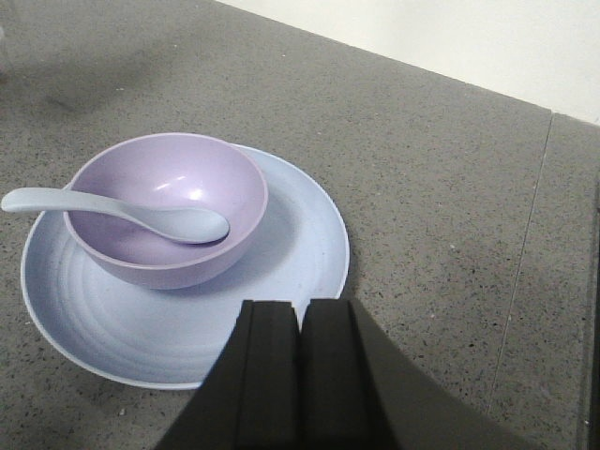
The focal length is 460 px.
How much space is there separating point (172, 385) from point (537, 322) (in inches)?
10.24

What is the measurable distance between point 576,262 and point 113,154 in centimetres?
38.2

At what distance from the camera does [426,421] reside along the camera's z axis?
6.9 cm

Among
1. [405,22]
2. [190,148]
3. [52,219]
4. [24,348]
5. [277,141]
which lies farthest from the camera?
[405,22]

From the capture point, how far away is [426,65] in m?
0.62

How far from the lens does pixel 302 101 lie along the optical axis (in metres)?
0.53

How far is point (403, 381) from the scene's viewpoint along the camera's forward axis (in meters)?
0.08

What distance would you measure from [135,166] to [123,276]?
10.8 cm

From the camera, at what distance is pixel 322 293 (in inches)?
12.78

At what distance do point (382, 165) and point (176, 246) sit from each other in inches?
8.62

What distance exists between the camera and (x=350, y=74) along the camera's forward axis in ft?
1.94

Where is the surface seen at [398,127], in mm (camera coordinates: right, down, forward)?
(109, -92, 516)

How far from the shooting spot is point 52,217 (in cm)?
33.8

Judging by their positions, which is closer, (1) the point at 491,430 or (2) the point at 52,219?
(1) the point at 491,430

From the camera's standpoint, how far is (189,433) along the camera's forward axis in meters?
0.07

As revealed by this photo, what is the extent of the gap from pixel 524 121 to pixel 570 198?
13.4 centimetres

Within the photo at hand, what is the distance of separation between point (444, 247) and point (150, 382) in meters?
0.25

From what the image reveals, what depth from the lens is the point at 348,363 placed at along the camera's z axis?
9.2 cm

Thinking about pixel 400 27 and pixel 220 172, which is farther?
pixel 400 27

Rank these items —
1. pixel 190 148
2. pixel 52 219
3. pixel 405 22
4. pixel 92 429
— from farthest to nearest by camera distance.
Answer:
1. pixel 405 22
2. pixel 190 148
3. pixel 52 219
4. pixel 92 429

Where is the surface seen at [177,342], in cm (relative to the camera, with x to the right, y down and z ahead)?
(-7.8, 8.4, 29.8)

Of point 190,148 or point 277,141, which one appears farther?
point 277,141

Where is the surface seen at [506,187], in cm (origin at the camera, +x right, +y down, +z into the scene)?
(20.2, -2.2, 45.9)
